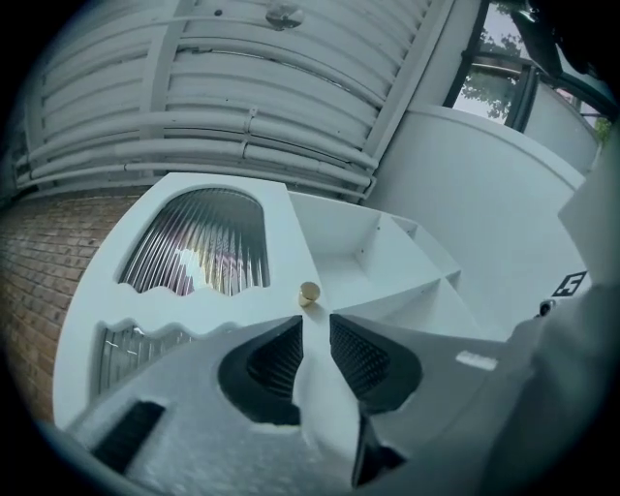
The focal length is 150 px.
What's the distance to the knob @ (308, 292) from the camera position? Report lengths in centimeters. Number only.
13.8
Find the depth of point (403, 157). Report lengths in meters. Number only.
1.023
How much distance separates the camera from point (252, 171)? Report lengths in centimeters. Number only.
83.9
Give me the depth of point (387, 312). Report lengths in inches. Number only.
14.8
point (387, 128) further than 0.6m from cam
Yep
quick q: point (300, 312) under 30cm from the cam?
Yep
